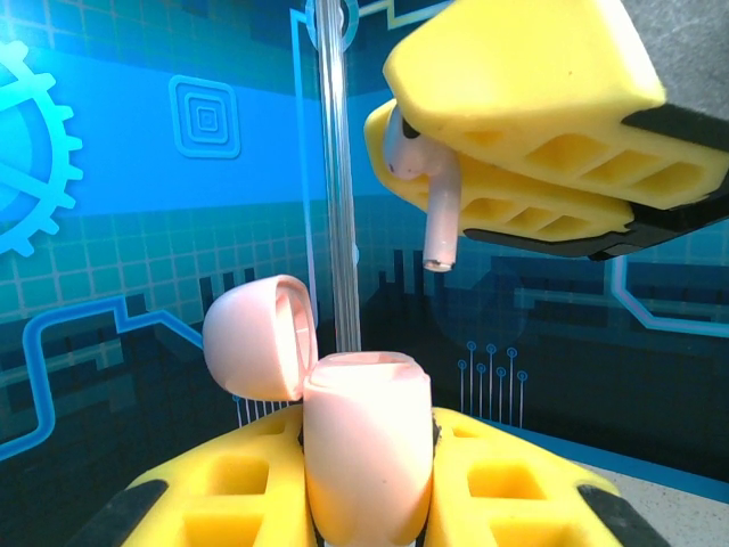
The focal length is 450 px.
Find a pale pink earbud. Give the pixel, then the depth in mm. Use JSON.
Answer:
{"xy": [435, 205], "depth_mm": 82}

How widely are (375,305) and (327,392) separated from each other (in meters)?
0.854

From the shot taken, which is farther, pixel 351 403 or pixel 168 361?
pixel 168 361

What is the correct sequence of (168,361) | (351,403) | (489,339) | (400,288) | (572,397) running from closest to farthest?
(351,403) → (168,361) → (572,397) → (489,339) → (400,288)

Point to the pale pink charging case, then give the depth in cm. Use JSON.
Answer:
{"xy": [367, 456], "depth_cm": 6.0}

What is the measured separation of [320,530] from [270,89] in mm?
807

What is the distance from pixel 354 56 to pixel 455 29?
0.854 m

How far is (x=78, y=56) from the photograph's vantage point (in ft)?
1.747

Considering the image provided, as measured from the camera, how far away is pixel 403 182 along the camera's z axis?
8.6cm

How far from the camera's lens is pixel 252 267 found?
0.757 m

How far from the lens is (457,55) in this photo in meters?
0.068

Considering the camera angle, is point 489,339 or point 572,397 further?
point 489,339

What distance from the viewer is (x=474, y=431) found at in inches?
3.03

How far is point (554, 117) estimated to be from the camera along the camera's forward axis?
0.215 feet

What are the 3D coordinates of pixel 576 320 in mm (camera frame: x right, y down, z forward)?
(331, 75, 687)

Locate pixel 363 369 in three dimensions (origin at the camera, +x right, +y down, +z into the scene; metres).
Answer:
(0.000, 0.015, 0.070)

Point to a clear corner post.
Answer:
(336, 171)

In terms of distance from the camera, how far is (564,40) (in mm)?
64

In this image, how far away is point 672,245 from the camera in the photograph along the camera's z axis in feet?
1.960
